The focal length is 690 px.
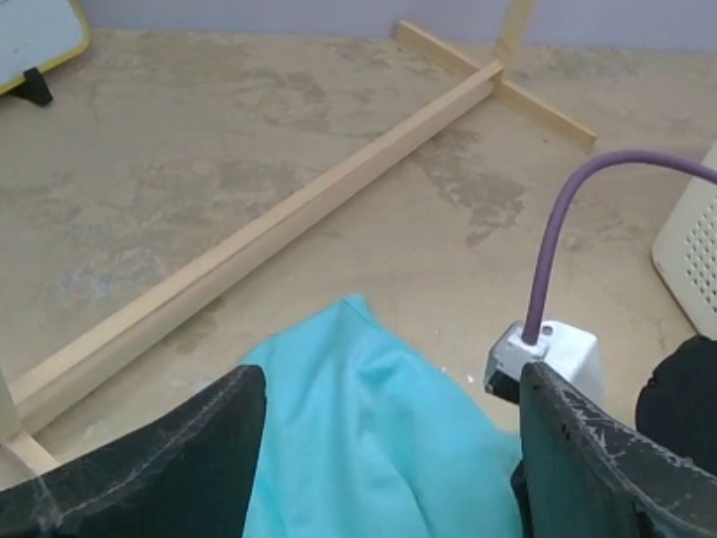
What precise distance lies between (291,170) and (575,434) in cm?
56.0

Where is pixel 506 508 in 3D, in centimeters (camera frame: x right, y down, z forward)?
(8.5, 13.8, 38.9)

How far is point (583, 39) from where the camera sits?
89.6cm

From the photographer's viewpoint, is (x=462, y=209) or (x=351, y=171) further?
(x=462, y=209)

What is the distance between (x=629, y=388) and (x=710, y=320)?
0.10 metres

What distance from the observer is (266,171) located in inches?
24.83

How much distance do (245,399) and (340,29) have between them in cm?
73.7

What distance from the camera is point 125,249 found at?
0.55m

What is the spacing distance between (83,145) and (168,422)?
0.56 meters

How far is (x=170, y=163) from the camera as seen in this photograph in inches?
24.27

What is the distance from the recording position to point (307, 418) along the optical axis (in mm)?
452

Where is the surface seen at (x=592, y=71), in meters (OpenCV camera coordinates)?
(0.304, -0.257, 0.860)

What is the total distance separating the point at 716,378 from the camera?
0.814ft

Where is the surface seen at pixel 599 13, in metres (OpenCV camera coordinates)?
(0.318, -0.337, 0.869)

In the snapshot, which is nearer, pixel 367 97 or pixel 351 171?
pixel 351 171

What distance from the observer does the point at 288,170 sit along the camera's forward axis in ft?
2.09

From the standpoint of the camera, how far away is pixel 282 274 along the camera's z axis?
55.5 cm

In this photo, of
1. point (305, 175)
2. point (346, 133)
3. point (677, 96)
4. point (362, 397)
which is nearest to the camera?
point (362, 397)

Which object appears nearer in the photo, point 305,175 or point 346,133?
point 305,175

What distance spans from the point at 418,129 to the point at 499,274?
0.535ft

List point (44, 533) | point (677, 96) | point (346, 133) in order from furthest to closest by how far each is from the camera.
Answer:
point (677, 96), point (346, 133), point (44, 533)

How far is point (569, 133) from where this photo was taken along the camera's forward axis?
0.74 m

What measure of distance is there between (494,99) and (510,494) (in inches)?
19.72
